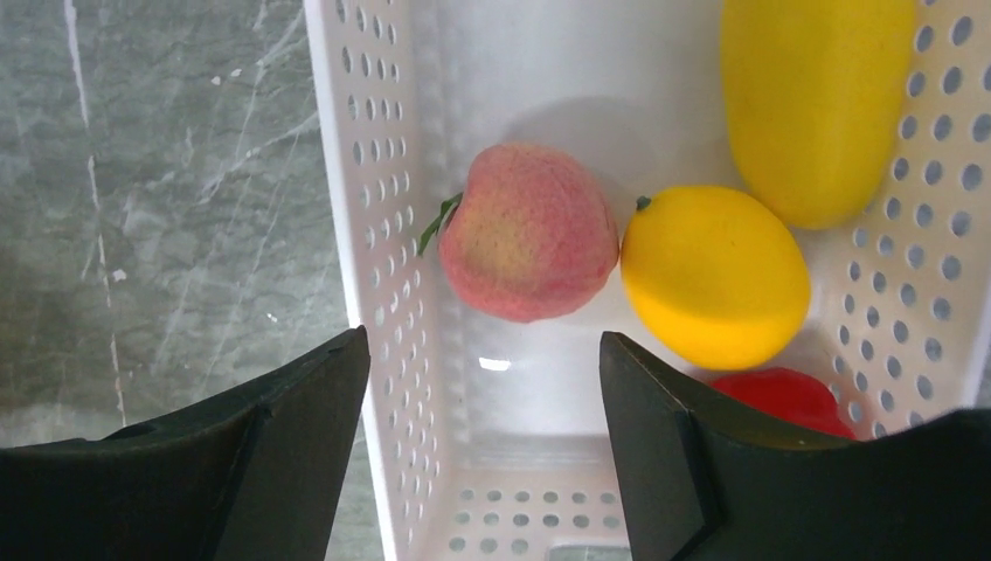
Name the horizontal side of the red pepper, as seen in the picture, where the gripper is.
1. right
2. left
2. left
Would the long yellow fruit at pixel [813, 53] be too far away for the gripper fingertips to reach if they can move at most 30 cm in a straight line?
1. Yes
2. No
2. No
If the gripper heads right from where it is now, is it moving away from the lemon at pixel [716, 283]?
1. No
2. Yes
1. No
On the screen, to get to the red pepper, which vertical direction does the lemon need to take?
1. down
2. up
1. down
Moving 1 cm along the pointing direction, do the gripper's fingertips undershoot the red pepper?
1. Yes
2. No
1. Yes
